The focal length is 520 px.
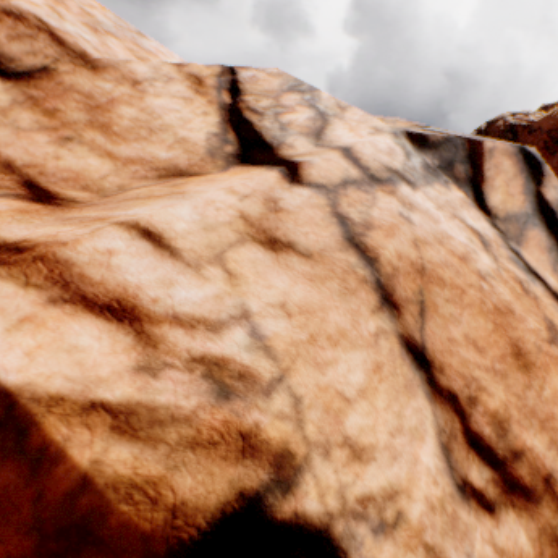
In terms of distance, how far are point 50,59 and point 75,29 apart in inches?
29.0

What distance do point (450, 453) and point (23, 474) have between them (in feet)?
8.12

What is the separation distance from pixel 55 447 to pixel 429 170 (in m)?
4.61

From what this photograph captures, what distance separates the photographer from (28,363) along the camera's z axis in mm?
2020

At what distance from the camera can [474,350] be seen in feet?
12.9

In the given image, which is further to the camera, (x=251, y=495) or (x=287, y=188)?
(x=287, y=188)

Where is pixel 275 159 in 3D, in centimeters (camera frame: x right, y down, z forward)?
(-3, -97, 460)

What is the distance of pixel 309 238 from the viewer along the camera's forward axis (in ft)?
11.6

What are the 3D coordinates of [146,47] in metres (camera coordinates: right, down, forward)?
(-1.42, -2.40, 6.05)

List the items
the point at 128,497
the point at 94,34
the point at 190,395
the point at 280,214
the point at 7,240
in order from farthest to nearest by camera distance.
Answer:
1. the point at 94,34
2. the point at 280,214
3. the point at 7,240
4. the point at 190,395
5. the point at 128,497

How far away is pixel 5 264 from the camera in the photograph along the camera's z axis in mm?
2345

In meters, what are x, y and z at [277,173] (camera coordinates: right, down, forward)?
(-0.01, -0.73, 3.96)

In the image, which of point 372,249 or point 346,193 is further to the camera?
point 346,193

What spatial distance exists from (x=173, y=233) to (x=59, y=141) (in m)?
1.66

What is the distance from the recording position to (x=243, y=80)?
5.65 metres

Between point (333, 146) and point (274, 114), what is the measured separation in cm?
74

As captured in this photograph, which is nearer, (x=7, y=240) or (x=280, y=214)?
(x=7, y=240)

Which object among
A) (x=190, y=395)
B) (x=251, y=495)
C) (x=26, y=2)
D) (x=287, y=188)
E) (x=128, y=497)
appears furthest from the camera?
(x=26, y=2)

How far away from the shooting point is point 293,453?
2.32 metres

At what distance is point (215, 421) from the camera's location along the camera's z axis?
2.16m

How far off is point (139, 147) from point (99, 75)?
846 millimetres

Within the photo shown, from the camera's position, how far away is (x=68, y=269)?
2476 millimetres

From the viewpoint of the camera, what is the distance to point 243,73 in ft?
18.8
